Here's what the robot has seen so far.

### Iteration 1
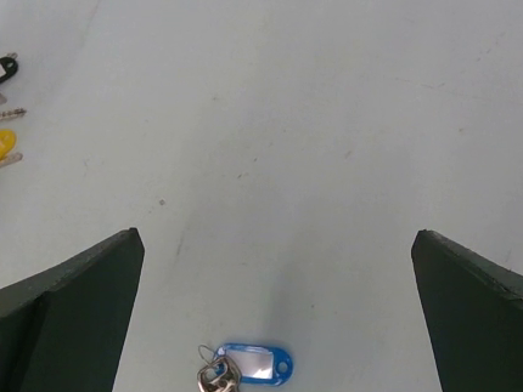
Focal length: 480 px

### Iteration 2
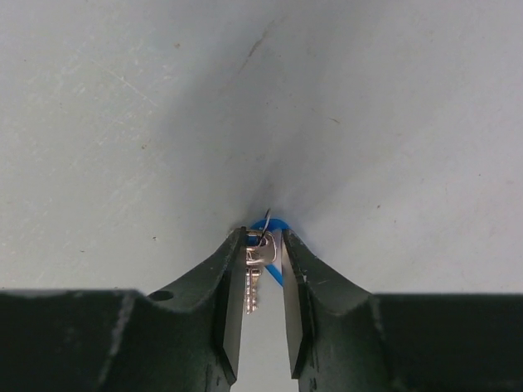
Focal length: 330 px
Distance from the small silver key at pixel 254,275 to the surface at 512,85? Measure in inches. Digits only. 6.1
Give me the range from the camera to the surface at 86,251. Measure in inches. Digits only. 5.9

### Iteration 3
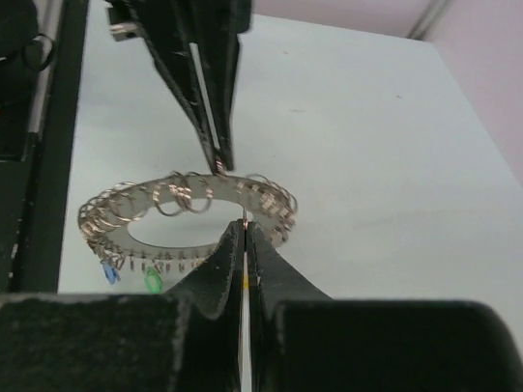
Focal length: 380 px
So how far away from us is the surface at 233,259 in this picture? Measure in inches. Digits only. 4.1
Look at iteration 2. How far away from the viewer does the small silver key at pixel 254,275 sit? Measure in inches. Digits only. 6.5
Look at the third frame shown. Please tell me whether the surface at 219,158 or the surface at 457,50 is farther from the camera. surface at 457,50
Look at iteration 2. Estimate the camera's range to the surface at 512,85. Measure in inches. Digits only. 6.0
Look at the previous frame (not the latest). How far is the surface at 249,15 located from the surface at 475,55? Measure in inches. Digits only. 4.1
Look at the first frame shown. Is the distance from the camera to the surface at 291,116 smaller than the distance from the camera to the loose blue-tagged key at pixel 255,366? No
